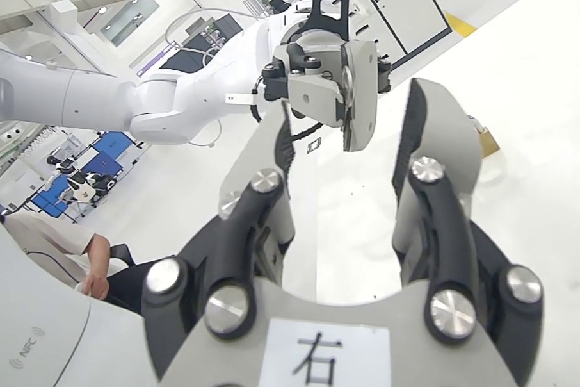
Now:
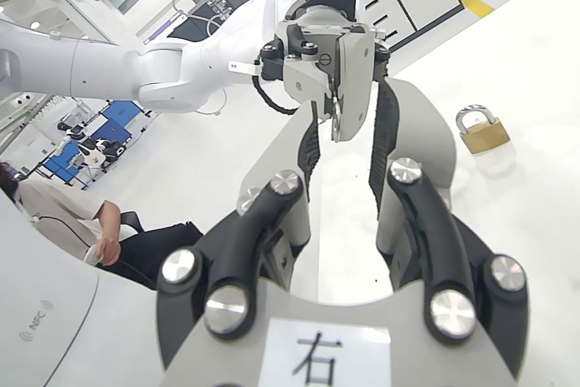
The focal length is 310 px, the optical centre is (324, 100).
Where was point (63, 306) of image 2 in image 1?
[54, 333]
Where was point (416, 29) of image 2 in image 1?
[406, 53]
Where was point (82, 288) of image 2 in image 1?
[74, 315]
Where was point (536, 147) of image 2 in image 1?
[524, 153]
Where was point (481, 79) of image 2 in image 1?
[468, 93]
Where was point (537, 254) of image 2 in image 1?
[532, 257]
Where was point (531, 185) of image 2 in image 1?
[522, 190]
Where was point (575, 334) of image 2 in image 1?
[574, 333]
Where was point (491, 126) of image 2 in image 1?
[480, 135]
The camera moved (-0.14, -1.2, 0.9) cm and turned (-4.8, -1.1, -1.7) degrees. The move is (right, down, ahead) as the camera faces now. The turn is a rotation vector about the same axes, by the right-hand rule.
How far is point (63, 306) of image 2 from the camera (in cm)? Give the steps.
Match in image 1: (54, 333)
Lens distortion: too large to triangulate
Depth by eye ≈ 29.9 cm
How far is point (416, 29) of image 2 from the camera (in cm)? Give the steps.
Match in image 1: (406, 53)
Lens distortion: small
Corrected for the turn = (406, 53) rotated by (4.8, 1.1, 1.7) degrees = (416, 28)
Parallax in y = 28 - 29 = -1 px, too small to triangulate
Depth by eye ≈ 227.2 cm
